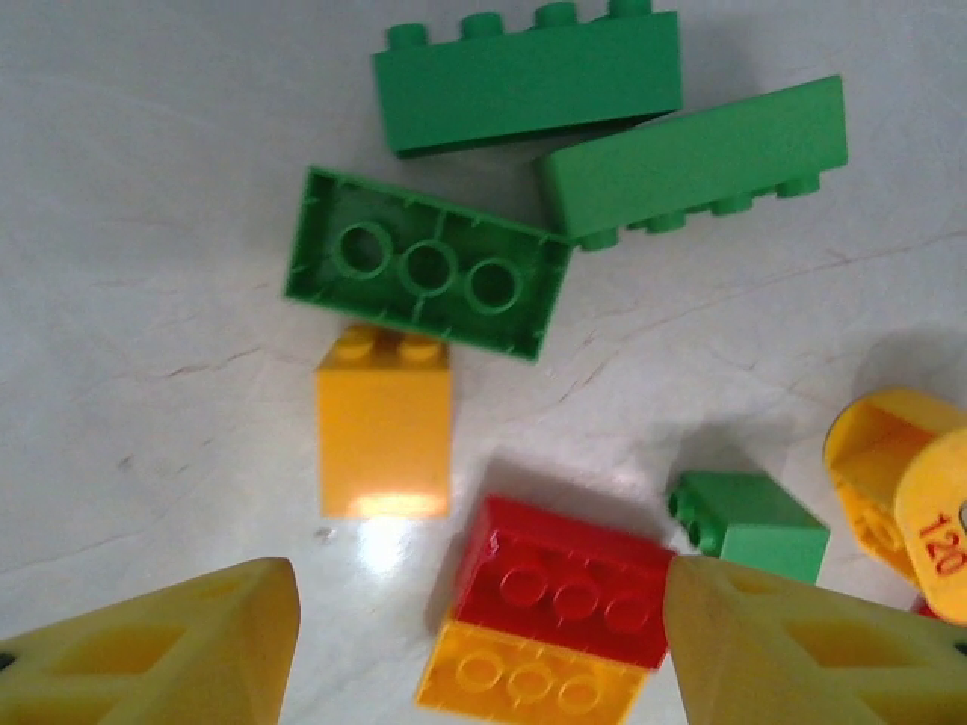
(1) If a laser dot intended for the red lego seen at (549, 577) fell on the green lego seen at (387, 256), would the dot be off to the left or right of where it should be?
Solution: left
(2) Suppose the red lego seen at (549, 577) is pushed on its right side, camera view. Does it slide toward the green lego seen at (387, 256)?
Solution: yes
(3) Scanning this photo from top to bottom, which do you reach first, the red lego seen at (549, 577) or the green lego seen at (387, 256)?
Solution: the green lego
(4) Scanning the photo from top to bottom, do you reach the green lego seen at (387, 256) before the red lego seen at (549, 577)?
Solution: yes
